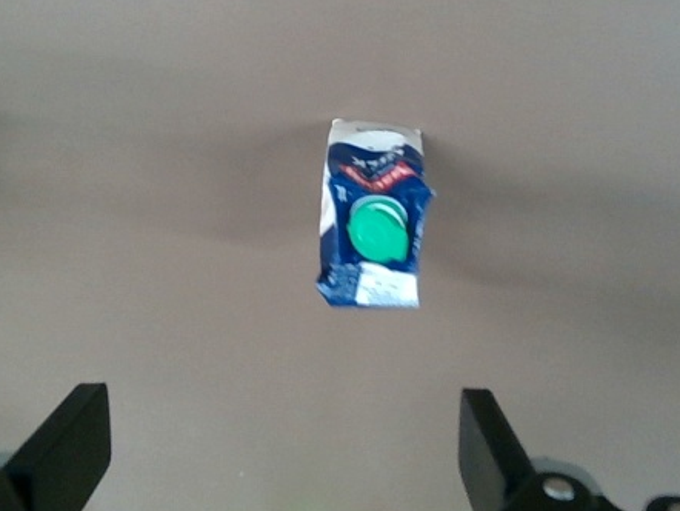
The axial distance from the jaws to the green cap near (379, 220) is 16.0 centimetres.
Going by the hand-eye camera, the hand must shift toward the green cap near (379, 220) up.
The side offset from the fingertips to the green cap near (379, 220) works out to 3.9 centimetres to the right.
